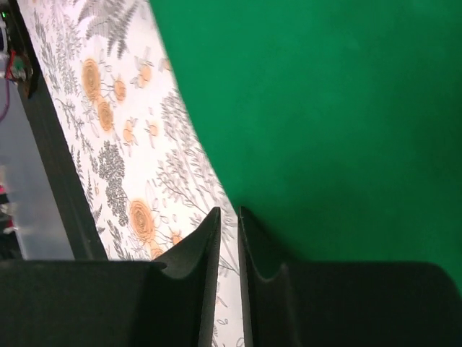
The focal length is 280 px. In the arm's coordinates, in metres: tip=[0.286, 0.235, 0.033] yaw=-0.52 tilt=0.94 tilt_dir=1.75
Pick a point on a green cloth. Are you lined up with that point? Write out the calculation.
Green cloth: at (323, 103)
Spot straight below the gripper: (245, 207)
Offset right in the image ≈ 0.041 m
Offset up in the image ≈ 0.055 m
Image right, in the arm's axes = (cos(yaw), sin(yaw)) = (cos(-0.52), sin(-0.52)) = (0.868, -0.497)
Image up, in the arm's axes = (-sin(yaw), cos(yaw)) = (0.497, 0.868)
Move = offset right × image right + offset up × image up = 0.041 × (0.868, -0.497) + 0.055 × (0.497, 0.868) = (0.063, 0.027) m
New position = tip + move = (0.286, 0.235) + (0.063, 0.027) = (0.349, 0.262) m
Distance to move = √(0.063² + 0.027²) = 0.069 m
Lined up (within 0.02 m)? 0.069 ≥ 0.02, so no
